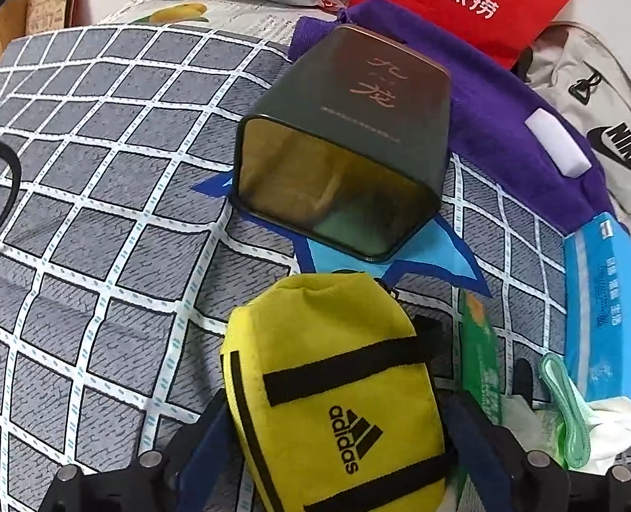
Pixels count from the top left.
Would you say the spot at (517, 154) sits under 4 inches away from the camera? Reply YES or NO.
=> NO
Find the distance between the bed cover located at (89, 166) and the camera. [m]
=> 0.143 meters, roughly.
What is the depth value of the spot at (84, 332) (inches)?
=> It's 4.2 inches away.
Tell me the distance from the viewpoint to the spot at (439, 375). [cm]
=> It's roughly 13.1 centimeters from the lens.
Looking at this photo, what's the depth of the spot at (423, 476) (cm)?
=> About 8.8 centimeters.
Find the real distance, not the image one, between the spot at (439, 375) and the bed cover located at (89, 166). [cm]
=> Straight line: 21.4 centimeters.
